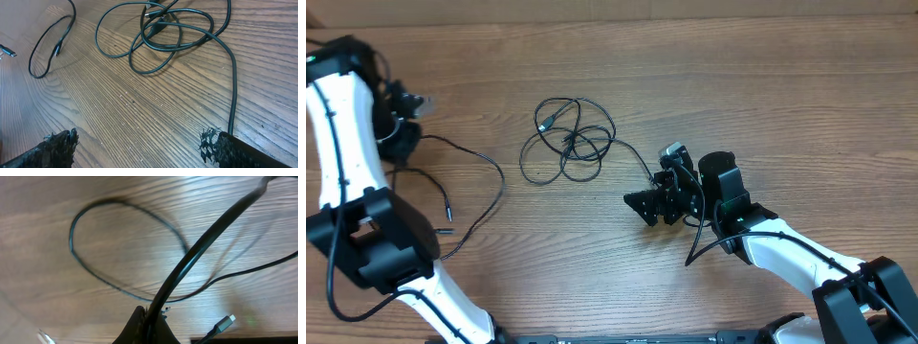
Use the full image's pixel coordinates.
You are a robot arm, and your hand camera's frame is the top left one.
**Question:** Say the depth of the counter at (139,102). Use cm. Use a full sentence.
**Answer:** Along the camera's viewing axis, the counter at (139,102) is 21.4 centimeters out.

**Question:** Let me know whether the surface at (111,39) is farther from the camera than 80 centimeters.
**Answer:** no

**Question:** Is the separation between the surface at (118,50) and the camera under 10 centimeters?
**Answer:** no

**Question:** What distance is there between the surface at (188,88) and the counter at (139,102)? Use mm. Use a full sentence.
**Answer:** The segment joining the surface at (188,88) and the counter at (139,102) has a length of 71 millimeters.

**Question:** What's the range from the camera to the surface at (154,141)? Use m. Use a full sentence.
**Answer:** The estimated depth of the surface at (154,141) from the camera is 0.180 meters.

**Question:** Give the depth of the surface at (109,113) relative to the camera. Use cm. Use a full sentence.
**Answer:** From the lens, the surface at (109,113) is about 23.2 centimeters away.

